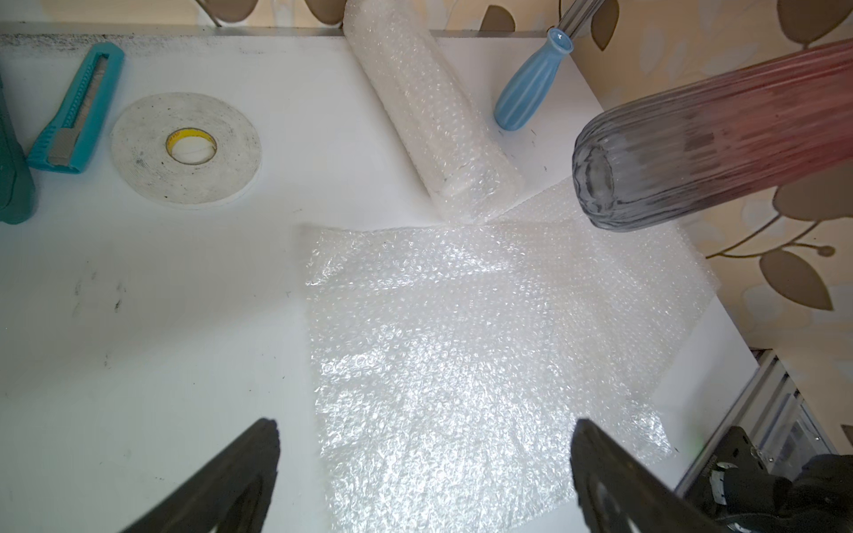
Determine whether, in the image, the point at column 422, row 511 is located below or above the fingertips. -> below
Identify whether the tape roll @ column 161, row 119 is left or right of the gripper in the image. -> left
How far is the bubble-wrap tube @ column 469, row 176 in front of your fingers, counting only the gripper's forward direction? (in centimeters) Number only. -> 27.2
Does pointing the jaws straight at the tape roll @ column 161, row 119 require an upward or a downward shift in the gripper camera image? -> up
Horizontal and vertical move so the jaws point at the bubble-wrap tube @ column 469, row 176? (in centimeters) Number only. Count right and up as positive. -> (+4.9, +2.1)
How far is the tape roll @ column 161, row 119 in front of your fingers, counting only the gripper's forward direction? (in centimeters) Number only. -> 25.9
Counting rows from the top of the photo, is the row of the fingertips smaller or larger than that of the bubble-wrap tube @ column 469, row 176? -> larger
